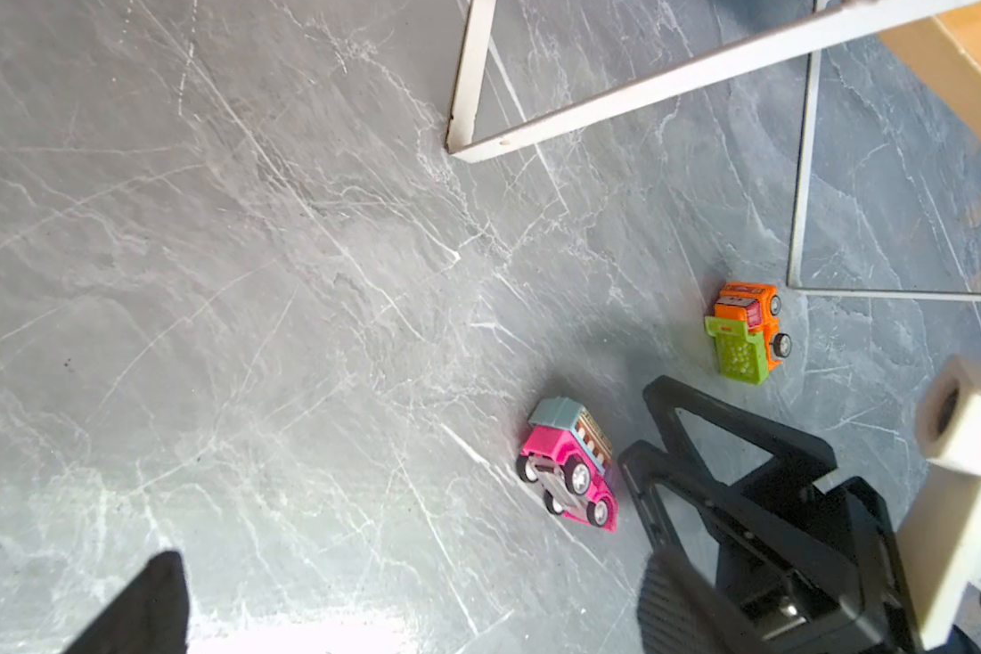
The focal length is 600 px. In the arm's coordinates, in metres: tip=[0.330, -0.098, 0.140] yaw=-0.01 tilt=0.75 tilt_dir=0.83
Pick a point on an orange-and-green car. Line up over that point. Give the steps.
Orange-and-green car: pixel (748, 330)
Going straight down, the gripper lands at: (211, 427)
Offset right in the picture: about 0.281 m
Offset up in the picture: about 0.021 m
Picture right, in the arm's axes = (cos(yaw), sin(yaw)) = (cos(-0.01), sin(-0.01)) = (1.000, -0.010)
Picture up, in the arm's axes = (-sin(yaw), cos(yaw)) = (0.010, 1.000)
Move = offset right * picture right + offset up * picture up = 0.281 * (1.000, -0.010) + 0.021 * (0.010, 1.000) = (0.281, 0.018) m
Target = tip + move = (0.330, -0.098) + (0.281, 0.018) = (0.611, -0.080) m
Distance to move = sqrt(0.281^2 + 0.018^2) = 0.282 m
Lined up to begin with (within 0.02 m)? 0.282 >= 0.02, so no
